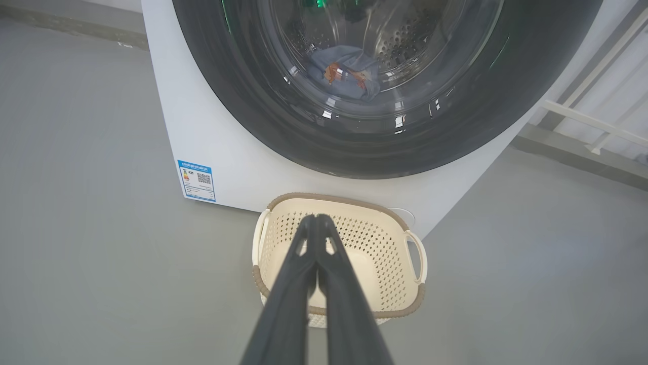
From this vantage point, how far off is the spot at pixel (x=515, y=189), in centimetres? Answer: 90 centimetres
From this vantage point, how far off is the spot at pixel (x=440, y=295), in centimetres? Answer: 51 centimetres
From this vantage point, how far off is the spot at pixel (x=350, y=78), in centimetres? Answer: 40 centimetres
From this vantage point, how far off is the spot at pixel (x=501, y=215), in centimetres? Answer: 77 centimetres
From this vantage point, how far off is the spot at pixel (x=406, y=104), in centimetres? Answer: 38 centimetres
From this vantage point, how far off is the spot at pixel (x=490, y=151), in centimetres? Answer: 41 centimetres
